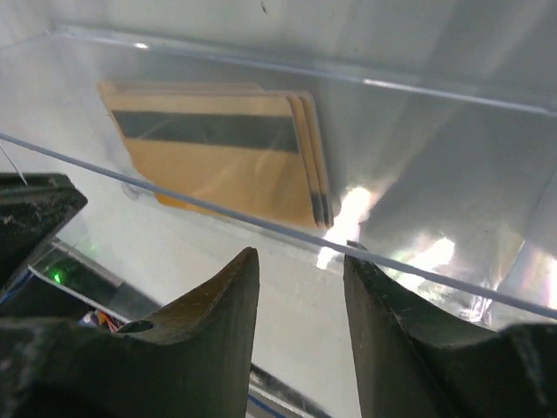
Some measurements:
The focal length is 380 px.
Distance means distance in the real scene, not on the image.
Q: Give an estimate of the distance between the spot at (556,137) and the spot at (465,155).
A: around 0.022 m
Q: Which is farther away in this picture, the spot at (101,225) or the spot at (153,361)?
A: the spot at (101,225)
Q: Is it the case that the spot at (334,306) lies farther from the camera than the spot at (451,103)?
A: yep
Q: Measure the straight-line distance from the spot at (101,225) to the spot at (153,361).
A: around 0.264 m
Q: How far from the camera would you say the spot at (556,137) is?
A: around 0.090 m
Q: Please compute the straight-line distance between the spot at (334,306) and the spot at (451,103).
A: around 0.126 m
